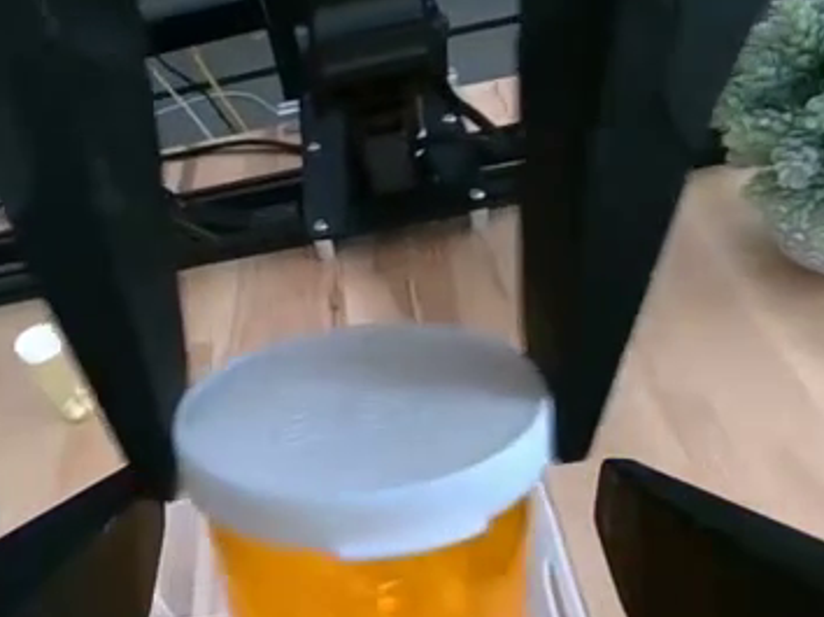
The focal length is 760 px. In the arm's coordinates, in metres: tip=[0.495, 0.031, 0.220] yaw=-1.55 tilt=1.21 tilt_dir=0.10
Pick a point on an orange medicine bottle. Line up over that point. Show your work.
Orange medicine bottle: pixel (359, 571)
Where the gripper would land: (391, 487)
Error right in the picture ≈ -0.002 m
Error up in the picture ≈ -0.028 m
Picture right, in the arm's axes = (cos(yaw), sin(yaw)) = (cos(-1.55), sin(-1.55)) = (0.021, -1.000)
Picture up, in the arm's axes = (-sin(yaw), cos(yaw)) = (1.000, 0.021)
Move = error right × picture right + error up × picture up = -0.002 × (0.021, -1.000) + (-0.028) × (1.000, 0.021) = (-0.028, 0.001) m
Target = tip + move = (0.495, 0.031) + (-0.028, 0.001) = (0.467, 0.032) m
Distance to move = √((-0.028)² + 0.001²) = 0.028 m
Lined up before moving (within 0.02 m)? 0.028 ≥ 0.02, so no
